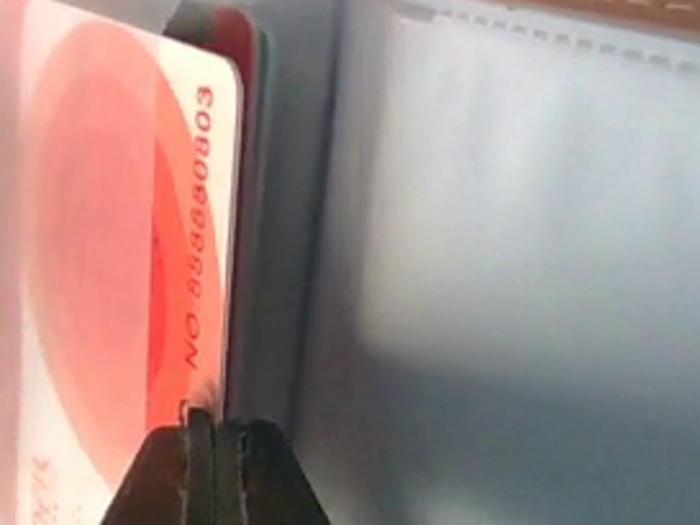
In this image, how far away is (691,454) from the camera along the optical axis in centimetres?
7.5

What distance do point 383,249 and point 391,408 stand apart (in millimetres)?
14

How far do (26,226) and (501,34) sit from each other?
0.226ft

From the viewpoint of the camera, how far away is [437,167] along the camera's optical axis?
0.084 m

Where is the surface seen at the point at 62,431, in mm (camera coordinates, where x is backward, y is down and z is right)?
(-125, 21, -36)

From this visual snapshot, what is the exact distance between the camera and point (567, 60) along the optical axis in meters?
0.076

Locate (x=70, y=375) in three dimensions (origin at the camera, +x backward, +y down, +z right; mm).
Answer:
(-118, 13, -33)

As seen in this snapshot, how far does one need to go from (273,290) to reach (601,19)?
0.125 ft

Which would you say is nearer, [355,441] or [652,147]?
[652,147]

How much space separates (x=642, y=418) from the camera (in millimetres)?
77

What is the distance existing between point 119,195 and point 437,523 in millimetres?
42

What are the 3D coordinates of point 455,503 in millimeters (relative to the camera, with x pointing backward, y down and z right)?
(-88, 19, 8)

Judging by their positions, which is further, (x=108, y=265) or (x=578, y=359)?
(x=108, y=265)

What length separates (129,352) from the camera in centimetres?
10.3

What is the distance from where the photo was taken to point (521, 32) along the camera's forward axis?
0.256ft

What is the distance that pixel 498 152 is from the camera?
0.263ft

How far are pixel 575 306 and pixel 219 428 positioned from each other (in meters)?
0.032

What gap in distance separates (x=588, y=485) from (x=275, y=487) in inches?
0.91

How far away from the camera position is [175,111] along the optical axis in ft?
0.291

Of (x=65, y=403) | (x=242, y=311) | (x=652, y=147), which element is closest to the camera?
(x=652, y=147)

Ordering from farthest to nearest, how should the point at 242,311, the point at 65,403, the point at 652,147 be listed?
the point at 65,403 → the point at 242,311 → the point at 652,147

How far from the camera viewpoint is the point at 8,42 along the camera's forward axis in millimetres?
118

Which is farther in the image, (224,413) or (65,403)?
(65,403)
